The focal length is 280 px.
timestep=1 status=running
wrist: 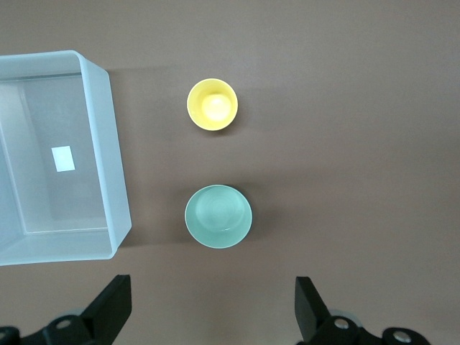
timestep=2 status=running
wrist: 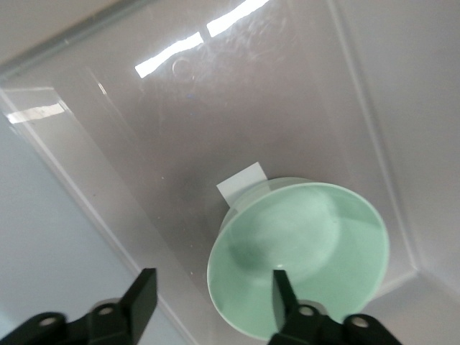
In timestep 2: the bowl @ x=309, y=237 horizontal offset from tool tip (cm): 7.2 to the right
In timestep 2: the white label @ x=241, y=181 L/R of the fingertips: right
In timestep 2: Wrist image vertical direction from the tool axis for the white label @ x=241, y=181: up
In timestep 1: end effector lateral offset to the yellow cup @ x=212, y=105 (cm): 2.5 to the left
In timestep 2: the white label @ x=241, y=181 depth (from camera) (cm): 20.0
